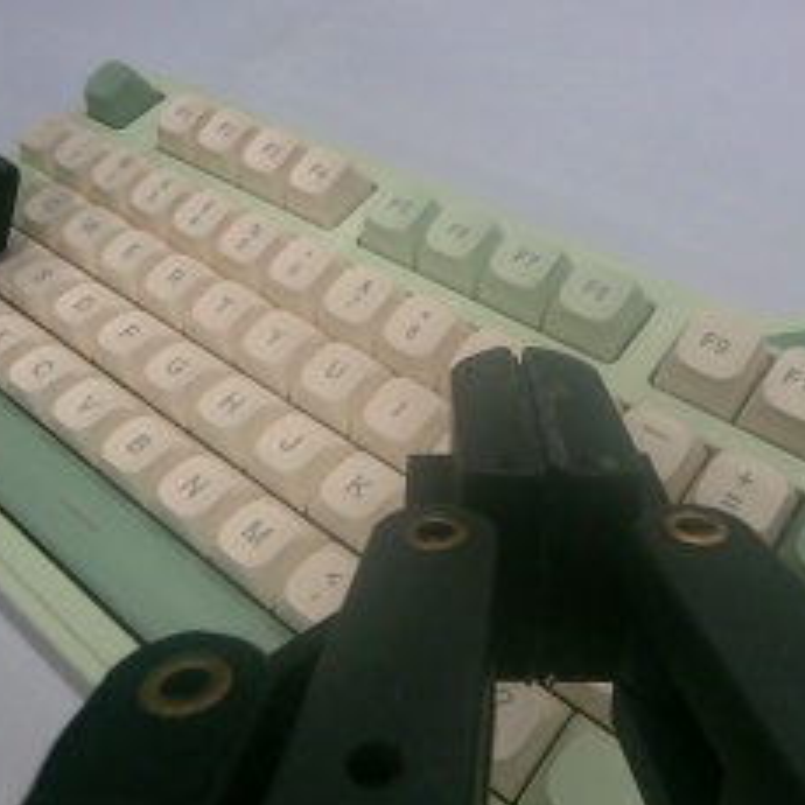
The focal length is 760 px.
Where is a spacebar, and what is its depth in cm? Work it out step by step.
Position in the image: (169, 596)
Endpoints: (64, 565), (122, 495)
Span in the image = √((122 - 64)² + (565 - 495)²) = 91 px
True span ≈ 1.7 cm
Distance from the camera = focal length · true span / span in the image = 760 · 1.7 / 91 = 14.2 cm
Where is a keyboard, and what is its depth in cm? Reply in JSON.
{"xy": [138, 393], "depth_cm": 17.8}
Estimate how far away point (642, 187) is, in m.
0.247
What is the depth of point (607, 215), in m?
0.240
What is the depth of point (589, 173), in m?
0.253
